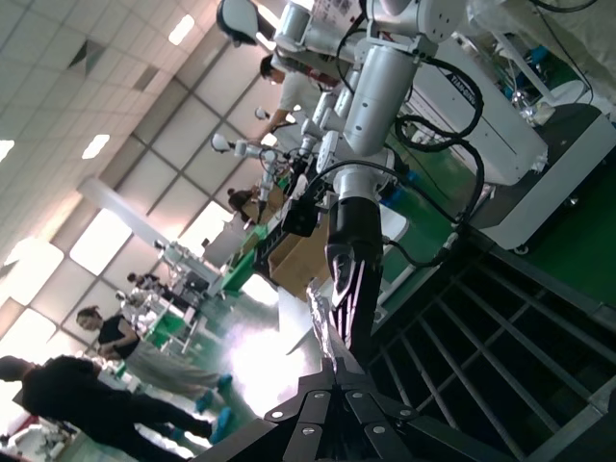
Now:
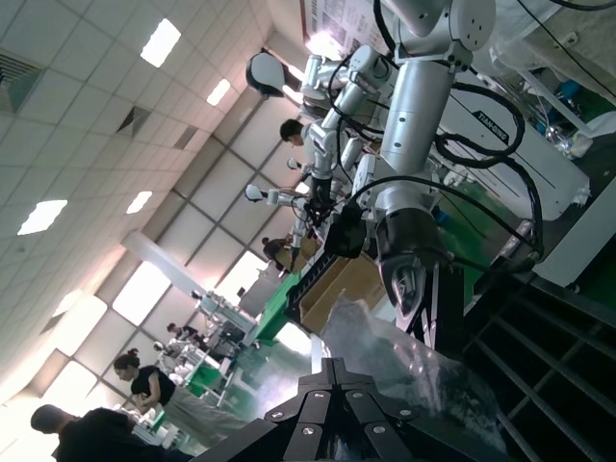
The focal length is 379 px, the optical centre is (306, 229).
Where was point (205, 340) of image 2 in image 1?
[169, 289]
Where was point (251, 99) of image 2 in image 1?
[217, 40]
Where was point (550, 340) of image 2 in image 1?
[501, 302]
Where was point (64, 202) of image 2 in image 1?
[11, 143]
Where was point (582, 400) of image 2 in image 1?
[523, 354]
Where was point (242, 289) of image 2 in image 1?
[206, 240]
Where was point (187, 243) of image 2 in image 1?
[148, 192]
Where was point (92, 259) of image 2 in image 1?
[46, 205]
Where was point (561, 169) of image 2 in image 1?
[523, 137]
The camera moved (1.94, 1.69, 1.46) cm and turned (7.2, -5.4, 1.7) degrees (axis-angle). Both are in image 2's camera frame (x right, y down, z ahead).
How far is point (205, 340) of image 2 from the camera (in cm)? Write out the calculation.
Match in image 1: (169, 289)
Lens distortion: small
With the camera's turn undone = (169, 289) rotated by (-7.2, 5.4, -1.7) degrees = (207, 340)
Shift in x = 207 - 205 = 2 px, too small to triangulate
Depth ≈ 670.2 cm
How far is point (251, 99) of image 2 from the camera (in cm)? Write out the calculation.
Match in image 1: (217, 40)
Lens distortion: small
With the camera's turn undone = (217, 40) rotated by (-7.2, 5.4, -1.7) degrees = (253, 101)
Shift in x = 253 - 251 = 2 px, too small to triangulate
Depth ≈ 698.6 cm
